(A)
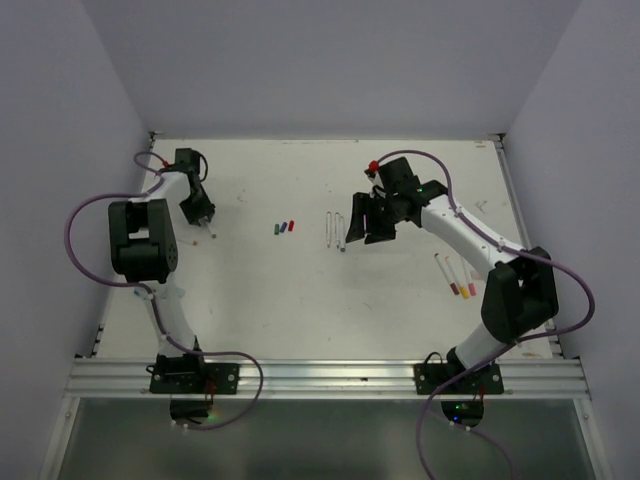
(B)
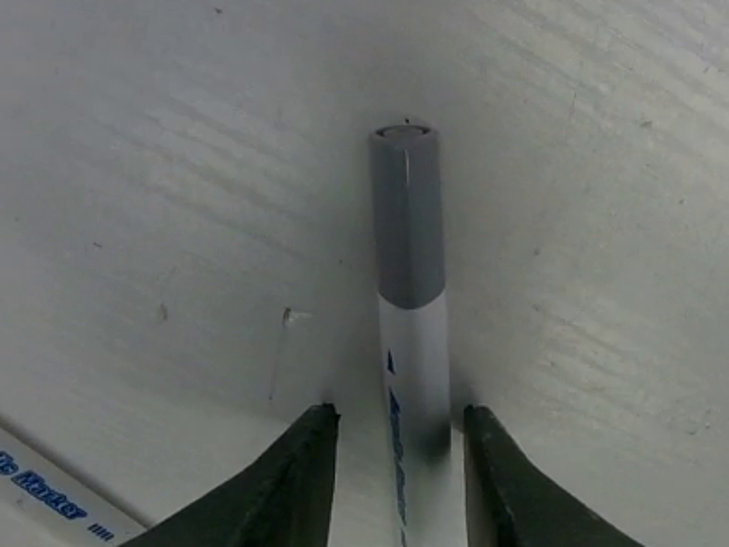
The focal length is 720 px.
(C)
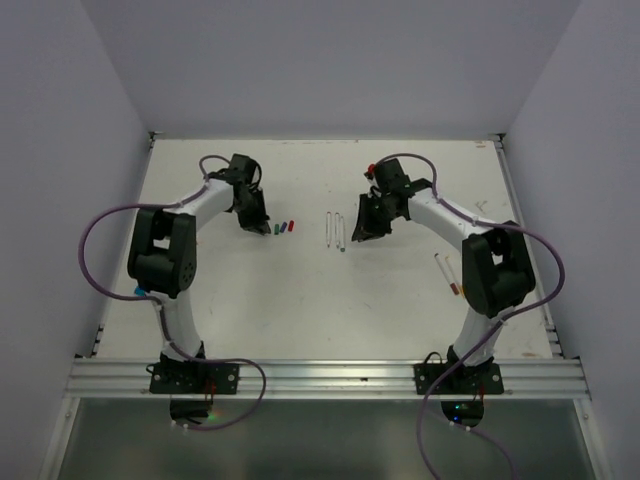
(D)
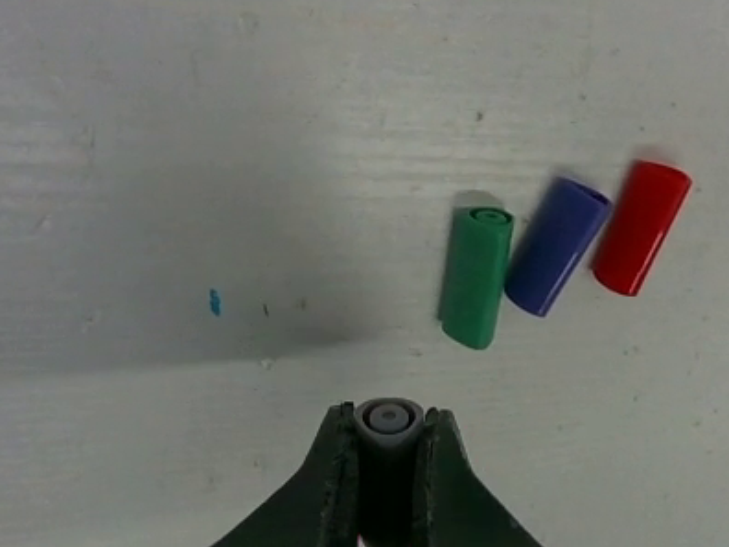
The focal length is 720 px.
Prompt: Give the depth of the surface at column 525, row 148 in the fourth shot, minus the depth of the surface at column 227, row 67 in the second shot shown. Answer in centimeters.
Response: 2.6 centimetres.

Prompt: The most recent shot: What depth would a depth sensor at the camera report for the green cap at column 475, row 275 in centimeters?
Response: Approximately 15.4 centimetres.

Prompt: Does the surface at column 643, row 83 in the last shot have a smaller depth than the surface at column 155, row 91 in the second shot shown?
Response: Nope.

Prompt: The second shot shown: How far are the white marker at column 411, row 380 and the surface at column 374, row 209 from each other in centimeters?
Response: Approximately 3.4 centimetres.

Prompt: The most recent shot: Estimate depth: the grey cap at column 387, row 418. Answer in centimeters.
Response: Approximately 13.5 centimetres.

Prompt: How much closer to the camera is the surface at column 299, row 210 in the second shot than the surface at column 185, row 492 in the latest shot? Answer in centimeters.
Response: 4.4 centimetres.

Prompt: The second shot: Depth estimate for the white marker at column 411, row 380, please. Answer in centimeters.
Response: Approximately 13.9 centimetres.

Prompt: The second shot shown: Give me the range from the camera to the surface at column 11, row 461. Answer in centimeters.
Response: Approximately 15.7 centimetres.

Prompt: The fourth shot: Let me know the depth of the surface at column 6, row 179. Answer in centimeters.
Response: Approximately 13.3 centimetres.

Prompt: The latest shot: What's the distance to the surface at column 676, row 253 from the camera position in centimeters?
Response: Approximately 17.3 centimetres.

